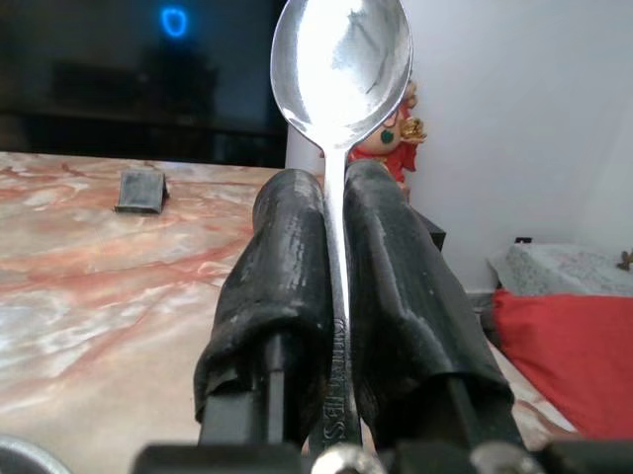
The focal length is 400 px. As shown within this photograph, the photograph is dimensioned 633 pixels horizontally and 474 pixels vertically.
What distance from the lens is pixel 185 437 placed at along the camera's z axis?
0.817 feet

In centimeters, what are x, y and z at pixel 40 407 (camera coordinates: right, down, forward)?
(-17.9, 11.0, 25.5)

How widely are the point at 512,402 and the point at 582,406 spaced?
65.3 centimetres

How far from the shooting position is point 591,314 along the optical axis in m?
0.704

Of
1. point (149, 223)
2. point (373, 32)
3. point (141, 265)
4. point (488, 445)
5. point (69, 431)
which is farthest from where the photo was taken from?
point (149, 223)

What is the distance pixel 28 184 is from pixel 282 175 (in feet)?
2.323

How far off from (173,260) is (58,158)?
52.3 centimetres

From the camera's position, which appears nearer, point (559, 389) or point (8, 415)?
point (8, 415)

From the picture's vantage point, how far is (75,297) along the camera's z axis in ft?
1.212

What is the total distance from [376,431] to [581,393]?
66.5 centimetres

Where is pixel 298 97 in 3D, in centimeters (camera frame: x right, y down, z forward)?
(-0.6, -4.2, 12.0)

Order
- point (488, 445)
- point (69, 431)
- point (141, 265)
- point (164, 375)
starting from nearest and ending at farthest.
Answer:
point (488, 445), point (69, 431), point (164, 375), point (141, 265)

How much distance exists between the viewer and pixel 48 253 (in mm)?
439

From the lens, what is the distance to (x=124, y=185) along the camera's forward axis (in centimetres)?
58.3

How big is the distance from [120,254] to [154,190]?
0.160 metres

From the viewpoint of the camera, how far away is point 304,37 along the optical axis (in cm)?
12.0

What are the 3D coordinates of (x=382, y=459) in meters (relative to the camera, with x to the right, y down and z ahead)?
(0.008, 0.029, 0.052)

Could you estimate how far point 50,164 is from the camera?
75.2cm

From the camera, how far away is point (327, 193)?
0.102m

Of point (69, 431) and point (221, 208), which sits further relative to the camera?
point (221, 208)

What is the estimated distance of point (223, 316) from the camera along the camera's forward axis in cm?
7.4

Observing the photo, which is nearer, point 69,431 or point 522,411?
point 69,431

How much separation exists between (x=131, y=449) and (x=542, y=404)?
303 millimetres
